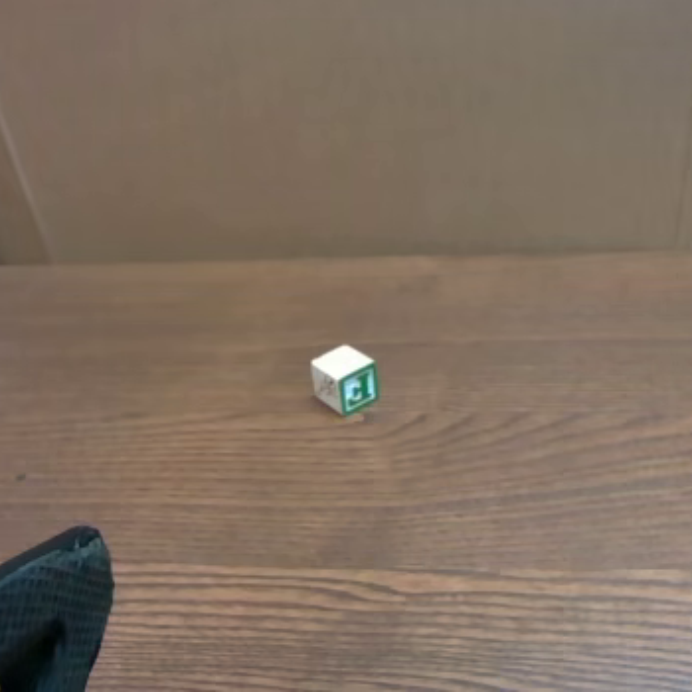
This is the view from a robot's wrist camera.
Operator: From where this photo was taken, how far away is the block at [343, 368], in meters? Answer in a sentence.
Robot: Relative to the camera, the block at [343, 368] sits at a depth of 0.395 meters.
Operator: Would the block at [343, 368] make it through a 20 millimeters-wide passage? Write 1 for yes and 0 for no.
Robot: 0
